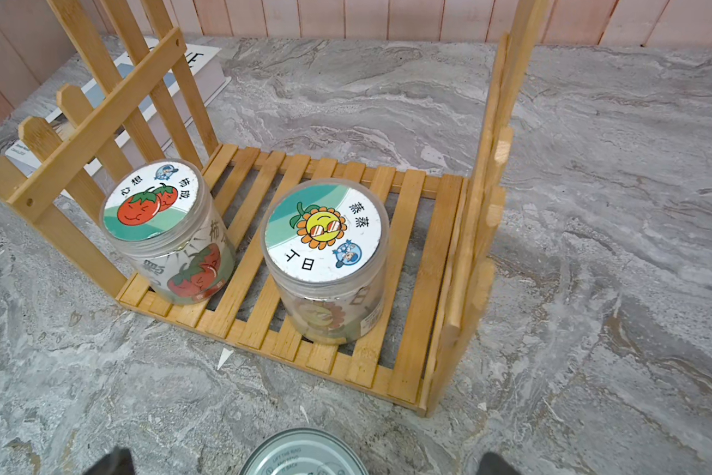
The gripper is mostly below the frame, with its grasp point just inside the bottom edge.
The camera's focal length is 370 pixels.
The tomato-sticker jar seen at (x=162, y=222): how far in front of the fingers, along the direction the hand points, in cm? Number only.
18.3
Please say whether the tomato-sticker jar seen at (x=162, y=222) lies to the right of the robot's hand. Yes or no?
No
